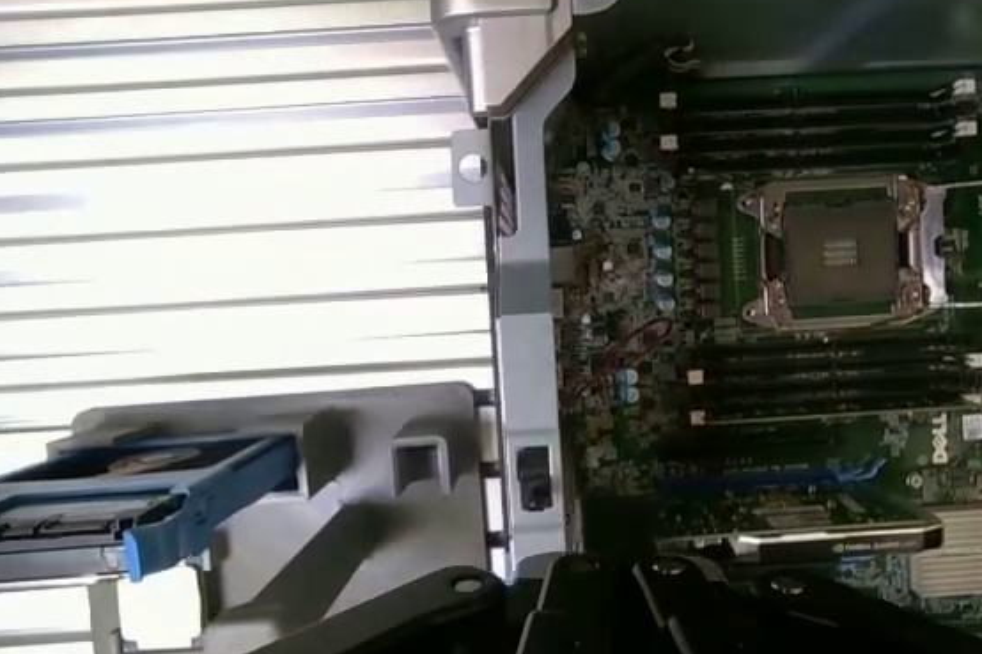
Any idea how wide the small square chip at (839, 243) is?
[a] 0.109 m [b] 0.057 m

[b]

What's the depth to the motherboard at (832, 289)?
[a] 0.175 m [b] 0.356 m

[b]

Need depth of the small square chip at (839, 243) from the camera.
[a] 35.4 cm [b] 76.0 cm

[a]

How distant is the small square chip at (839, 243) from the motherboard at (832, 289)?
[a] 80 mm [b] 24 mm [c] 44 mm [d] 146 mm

[b]

